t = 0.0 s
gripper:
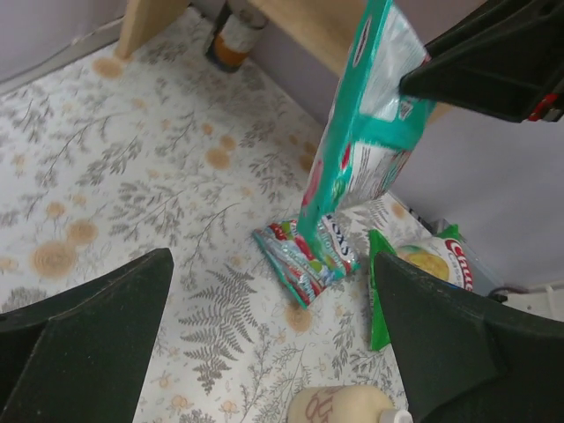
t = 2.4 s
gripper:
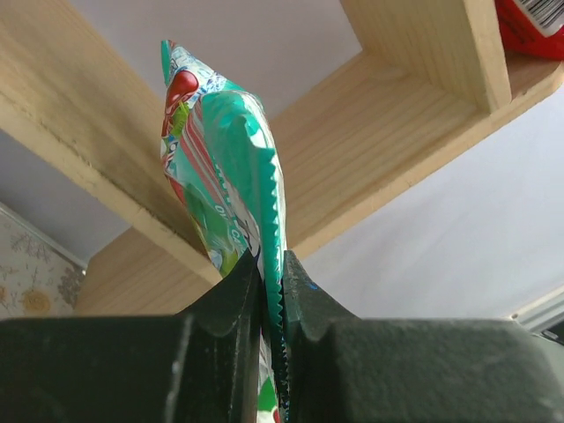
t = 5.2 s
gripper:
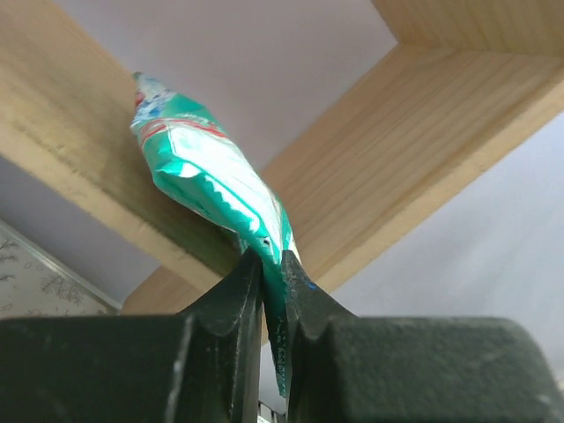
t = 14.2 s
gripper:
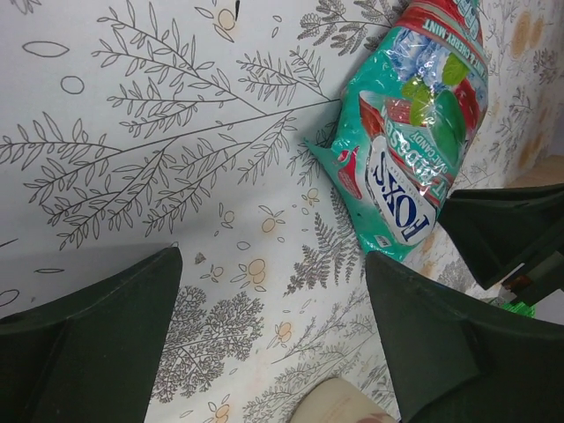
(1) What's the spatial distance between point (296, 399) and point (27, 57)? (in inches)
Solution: 10.4
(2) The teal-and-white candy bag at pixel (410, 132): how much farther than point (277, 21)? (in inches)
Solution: 2.1
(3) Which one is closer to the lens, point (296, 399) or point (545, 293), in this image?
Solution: point (545, 293)
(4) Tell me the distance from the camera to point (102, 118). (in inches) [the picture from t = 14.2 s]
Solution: 4.6
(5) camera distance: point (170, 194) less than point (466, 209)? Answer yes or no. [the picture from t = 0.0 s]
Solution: yes
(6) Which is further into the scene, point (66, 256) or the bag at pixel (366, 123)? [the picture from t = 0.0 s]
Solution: point (66, 256)
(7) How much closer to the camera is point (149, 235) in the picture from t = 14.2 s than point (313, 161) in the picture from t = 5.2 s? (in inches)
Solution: 6.0
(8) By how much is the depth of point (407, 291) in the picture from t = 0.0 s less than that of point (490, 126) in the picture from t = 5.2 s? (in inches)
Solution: 2.4
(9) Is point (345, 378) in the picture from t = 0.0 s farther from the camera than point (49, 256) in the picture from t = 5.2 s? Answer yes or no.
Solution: yes
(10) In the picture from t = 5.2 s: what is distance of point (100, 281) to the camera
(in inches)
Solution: 16.0
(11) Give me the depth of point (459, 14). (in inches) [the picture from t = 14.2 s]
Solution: 7.6
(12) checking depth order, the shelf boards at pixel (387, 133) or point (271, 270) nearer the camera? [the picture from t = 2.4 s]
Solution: point (271, 270)
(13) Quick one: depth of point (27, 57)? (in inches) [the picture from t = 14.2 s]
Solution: 3.9
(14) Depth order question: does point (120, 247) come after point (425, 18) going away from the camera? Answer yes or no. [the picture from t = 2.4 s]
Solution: yes
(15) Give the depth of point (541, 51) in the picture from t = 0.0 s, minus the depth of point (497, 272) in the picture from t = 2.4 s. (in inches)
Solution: -16.4
